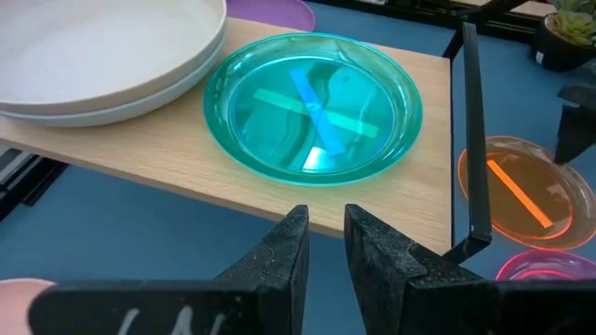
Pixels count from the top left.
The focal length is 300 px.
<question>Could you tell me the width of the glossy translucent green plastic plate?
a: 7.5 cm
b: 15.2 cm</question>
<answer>b</answer>
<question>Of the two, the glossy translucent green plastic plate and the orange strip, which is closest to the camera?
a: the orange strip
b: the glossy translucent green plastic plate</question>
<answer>b</answer>
